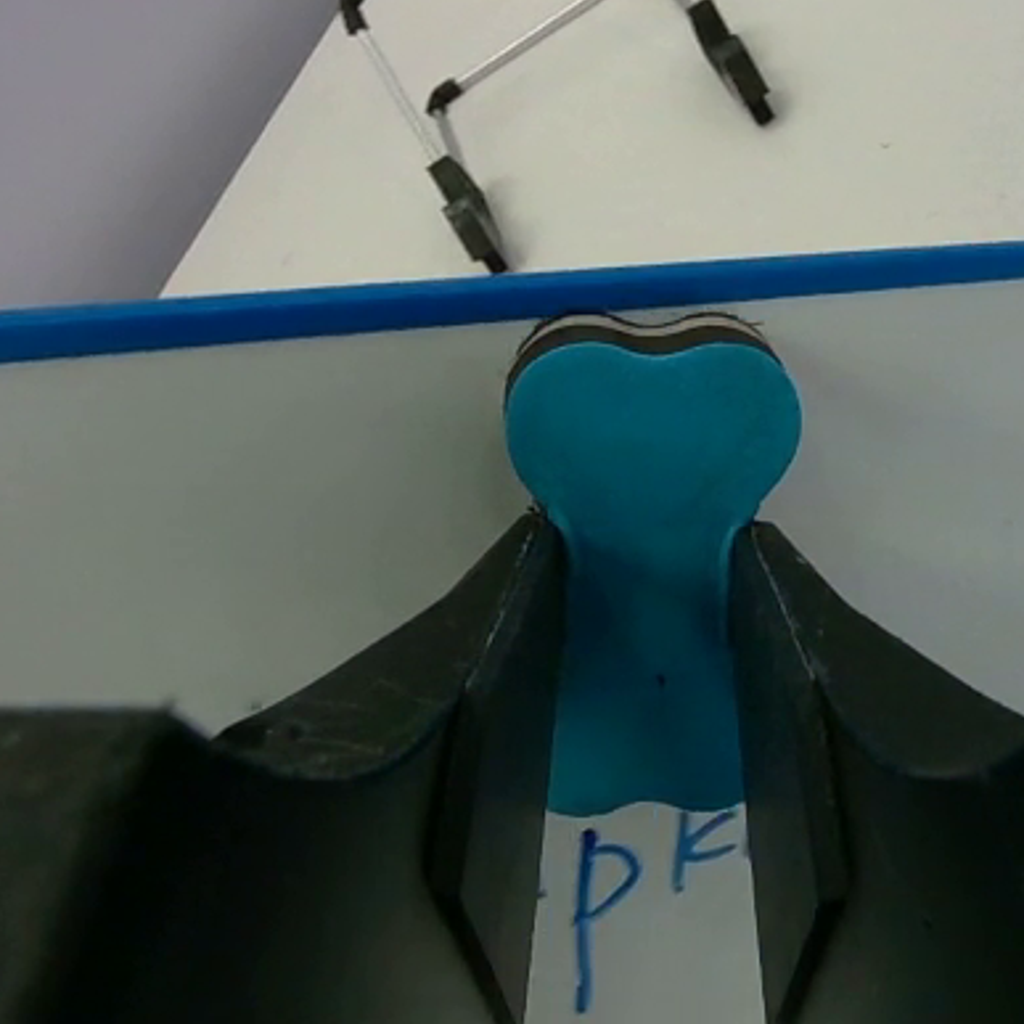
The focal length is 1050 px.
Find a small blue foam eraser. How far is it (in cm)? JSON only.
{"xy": [649, 437], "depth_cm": 13.4}
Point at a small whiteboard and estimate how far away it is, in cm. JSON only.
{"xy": [152, 504], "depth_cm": 15.4}
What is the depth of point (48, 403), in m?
0.147
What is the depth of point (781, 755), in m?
0.086
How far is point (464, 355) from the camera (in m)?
0.149
